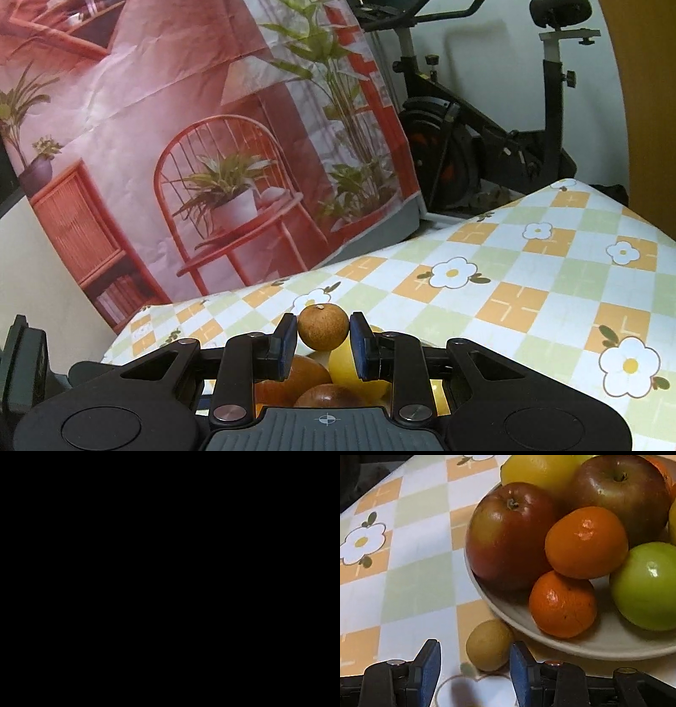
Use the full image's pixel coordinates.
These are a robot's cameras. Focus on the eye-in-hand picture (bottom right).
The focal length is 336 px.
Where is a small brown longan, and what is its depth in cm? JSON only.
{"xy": [489, 645], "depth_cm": 16.6}
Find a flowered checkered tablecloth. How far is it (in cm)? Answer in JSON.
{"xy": [373, 580], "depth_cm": 25.7}
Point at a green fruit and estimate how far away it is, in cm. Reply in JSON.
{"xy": [655, 587], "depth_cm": 13.8}
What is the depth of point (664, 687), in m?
0.08
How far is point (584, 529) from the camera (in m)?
0.15
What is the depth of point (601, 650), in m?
0.15
